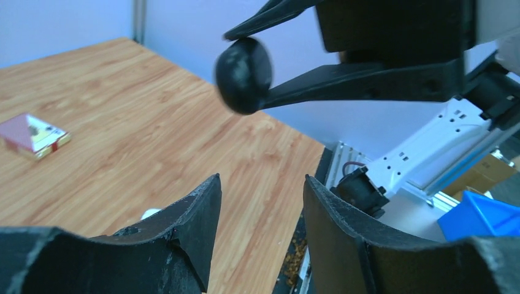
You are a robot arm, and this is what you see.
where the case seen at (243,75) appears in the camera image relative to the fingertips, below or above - Above
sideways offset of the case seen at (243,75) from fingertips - Left 1.0 centimetres
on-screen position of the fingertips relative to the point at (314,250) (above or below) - Above
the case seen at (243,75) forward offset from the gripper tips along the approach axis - 4.2 centimetres
